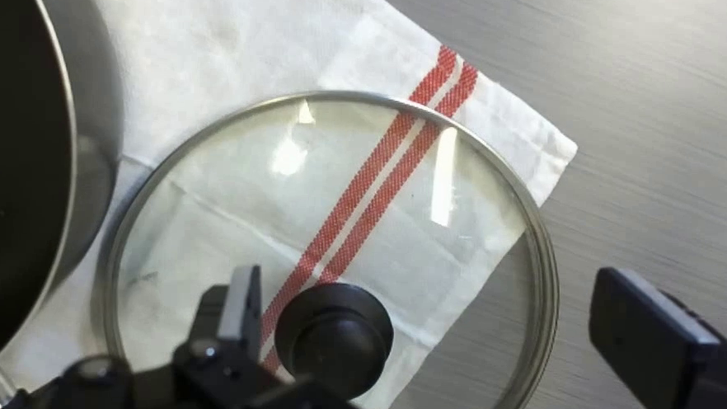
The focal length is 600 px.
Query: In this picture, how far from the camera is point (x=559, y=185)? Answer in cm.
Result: around 33.4 centimetres
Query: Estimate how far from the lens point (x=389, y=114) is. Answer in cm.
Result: around 31.3 centimetres
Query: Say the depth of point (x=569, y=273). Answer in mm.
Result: around 348 millimetres
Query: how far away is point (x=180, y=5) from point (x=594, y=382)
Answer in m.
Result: around 0.311 metres
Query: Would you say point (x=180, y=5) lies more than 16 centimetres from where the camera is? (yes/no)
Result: yes
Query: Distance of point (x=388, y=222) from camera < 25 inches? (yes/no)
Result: yes
